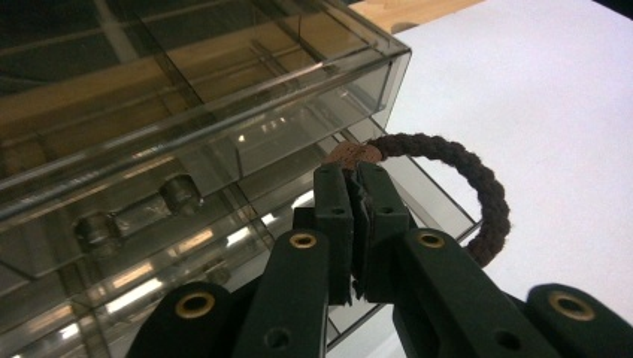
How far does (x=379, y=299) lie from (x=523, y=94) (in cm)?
29.5

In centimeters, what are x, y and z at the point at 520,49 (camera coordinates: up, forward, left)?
(13.6, 33.9, -21.4)

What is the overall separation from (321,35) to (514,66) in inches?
10.01

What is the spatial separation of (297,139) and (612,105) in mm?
329

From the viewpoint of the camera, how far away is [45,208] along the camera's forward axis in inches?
3.21

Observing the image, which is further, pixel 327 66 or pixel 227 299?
pixel 327 66

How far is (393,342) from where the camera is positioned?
0.545 ft

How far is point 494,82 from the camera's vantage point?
11.86 inches

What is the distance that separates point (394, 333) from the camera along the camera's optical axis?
0.552 feet

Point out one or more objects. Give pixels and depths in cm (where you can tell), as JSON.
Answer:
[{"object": "box", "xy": [223, 112], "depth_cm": 10.2}, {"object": "brown braided hair tie", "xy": [481, 190]}]

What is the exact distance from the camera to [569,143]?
0.263m

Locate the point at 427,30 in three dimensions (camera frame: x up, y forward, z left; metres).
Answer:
(0.160, 0.345, -0.119)

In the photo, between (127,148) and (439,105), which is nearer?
(127,148)

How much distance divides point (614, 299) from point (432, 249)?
20.0 centimetres

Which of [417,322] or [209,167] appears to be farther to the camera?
[209,167]

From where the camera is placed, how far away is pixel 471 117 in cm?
27.1

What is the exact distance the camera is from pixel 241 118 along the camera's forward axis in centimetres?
10.2

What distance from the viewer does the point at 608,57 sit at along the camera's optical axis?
34.3 centimetres
